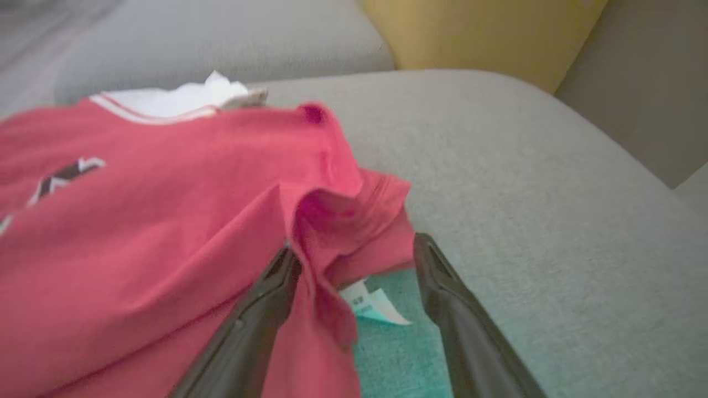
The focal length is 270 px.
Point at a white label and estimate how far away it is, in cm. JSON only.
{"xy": [370, 303], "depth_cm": 13.0}
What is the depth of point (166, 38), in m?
0.407
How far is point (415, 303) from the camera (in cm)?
13.5
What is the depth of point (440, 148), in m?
0.212
